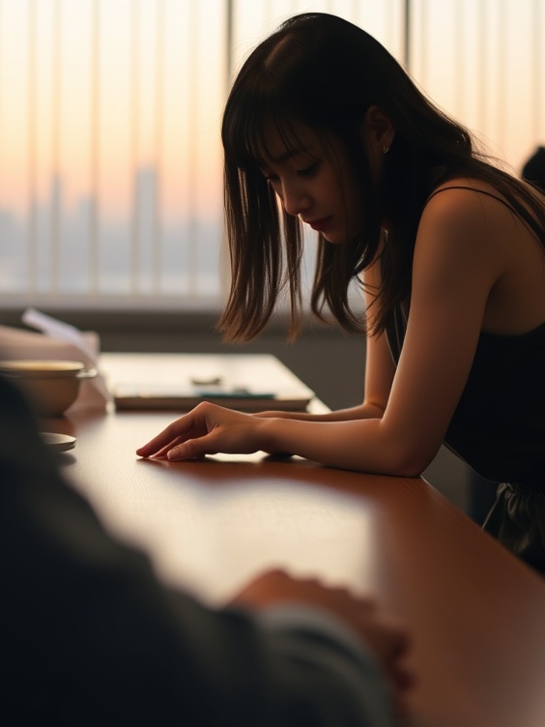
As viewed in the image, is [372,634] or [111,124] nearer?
[372,634]

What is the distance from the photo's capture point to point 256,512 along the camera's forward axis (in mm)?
1106

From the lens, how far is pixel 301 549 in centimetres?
96

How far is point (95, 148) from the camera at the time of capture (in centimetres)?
458

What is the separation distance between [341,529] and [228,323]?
772mm

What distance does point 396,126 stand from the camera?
60.1 inches

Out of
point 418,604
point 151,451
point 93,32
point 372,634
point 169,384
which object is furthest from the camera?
point 93,32

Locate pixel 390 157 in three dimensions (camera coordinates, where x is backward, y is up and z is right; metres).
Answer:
(-1.57, 0.29, 0.17)

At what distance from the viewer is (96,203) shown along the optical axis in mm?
4607

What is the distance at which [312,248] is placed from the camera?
445 cm

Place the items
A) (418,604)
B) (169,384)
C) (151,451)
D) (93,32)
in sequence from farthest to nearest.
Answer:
(93,32) → (169,384) → (151,451) → (418,604)

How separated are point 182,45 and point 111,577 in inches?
176

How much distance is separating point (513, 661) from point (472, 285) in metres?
0.77

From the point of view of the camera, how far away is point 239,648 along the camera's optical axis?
15.5 inches

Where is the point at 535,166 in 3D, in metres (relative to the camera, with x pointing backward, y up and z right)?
(-3.24, 0.58, 0.77)

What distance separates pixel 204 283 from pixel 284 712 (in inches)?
171

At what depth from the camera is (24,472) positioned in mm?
359

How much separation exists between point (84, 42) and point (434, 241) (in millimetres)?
3504

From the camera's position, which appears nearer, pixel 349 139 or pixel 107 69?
pixel 349 139

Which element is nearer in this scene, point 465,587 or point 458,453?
point 465,587

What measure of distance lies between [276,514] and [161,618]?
74 centimetres

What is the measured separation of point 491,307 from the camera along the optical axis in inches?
58.0

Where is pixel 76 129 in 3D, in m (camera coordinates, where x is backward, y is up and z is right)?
(-4.57, 0.97, -0.81)
